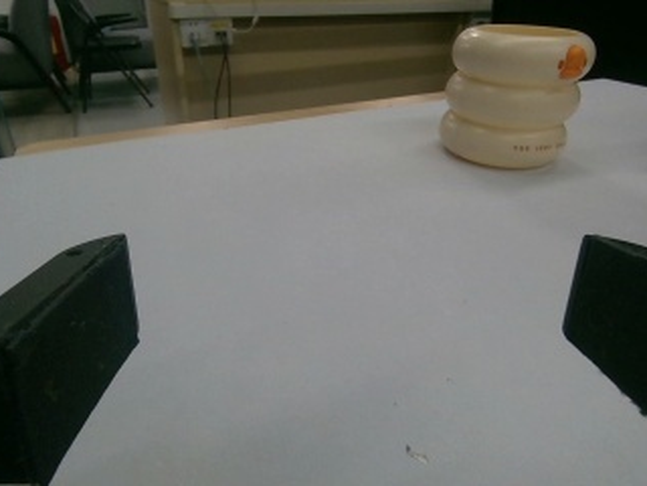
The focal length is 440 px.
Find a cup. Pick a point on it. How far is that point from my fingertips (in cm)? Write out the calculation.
Where the fingertips would meet: at (342, 268), depth ≈ 11.2 cm
Cup: at (516, 96), depth ≈ 32.3 cm
Ahead = object depth - fingertip depth = 32.3 - 11.2 = 21.1 cm
Right of the fingertips ≈ 14.9 cm
Down from the fingertips ≈ -11.5 cm
Distance = √(ahead² + right² + down²) = √(21.1² + 14.9² + (-11.5)²) = 28.3 cm
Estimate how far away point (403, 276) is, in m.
0.23
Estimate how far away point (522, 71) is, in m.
0.31
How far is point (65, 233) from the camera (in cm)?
25.8
